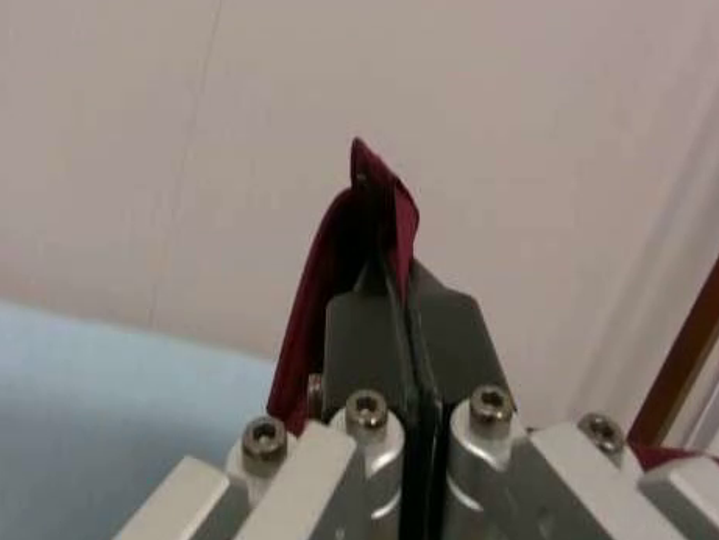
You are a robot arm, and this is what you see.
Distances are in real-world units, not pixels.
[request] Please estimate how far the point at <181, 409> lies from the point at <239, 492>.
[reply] 459 mm
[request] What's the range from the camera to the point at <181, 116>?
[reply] 527 mm
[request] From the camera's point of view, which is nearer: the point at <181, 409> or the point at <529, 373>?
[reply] the point at <181, 409>
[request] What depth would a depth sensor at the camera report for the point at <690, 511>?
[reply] 72 mm
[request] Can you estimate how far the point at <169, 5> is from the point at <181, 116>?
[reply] 83 mm
